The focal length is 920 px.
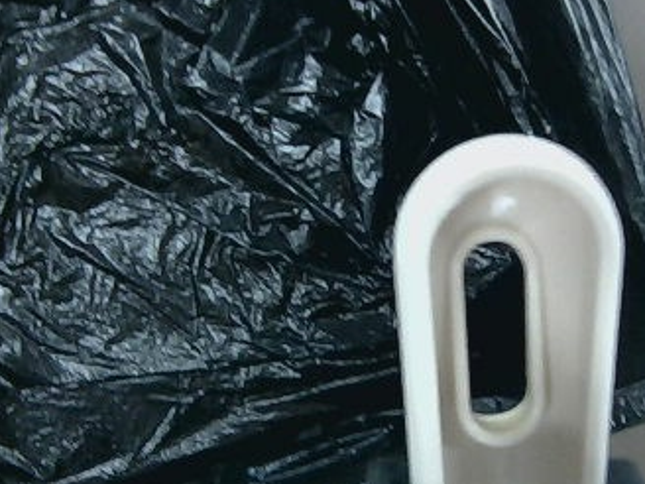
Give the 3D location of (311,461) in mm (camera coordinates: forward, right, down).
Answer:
(361, -4, 86)

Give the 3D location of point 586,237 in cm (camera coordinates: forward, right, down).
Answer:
(13.0, 3.8, -0.1)

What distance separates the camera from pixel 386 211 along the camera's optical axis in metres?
0.364

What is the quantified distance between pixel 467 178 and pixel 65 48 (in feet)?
0.878

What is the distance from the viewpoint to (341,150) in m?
0.363

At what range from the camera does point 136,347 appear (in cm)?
37.5

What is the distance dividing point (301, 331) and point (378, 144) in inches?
3.18

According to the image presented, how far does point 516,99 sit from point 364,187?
0.223 ft

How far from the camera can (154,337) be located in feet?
1.228

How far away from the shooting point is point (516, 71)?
0.339 meters

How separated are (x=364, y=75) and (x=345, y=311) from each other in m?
0.094

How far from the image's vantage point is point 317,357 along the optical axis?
37.3 centimetres

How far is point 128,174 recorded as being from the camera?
368 millimetres

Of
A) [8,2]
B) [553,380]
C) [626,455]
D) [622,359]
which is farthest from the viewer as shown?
[626,455]

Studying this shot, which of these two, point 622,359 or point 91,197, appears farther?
point 91,197

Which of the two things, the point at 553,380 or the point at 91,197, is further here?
the point at 91,197

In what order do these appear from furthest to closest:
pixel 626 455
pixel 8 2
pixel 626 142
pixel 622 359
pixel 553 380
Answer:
1. pixel 626 455
2. pixel 8 2
3. pixel 622 359
4. pixel 626 142
5. pixel 553 380

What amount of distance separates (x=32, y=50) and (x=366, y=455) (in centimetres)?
19.8

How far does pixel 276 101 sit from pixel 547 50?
0.363 ft

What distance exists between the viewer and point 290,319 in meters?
0.372

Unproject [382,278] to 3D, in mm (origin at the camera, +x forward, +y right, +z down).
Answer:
(369, 24, 15)

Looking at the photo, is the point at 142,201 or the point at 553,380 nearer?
the point at 553,380

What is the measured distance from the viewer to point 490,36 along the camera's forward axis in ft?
1.110
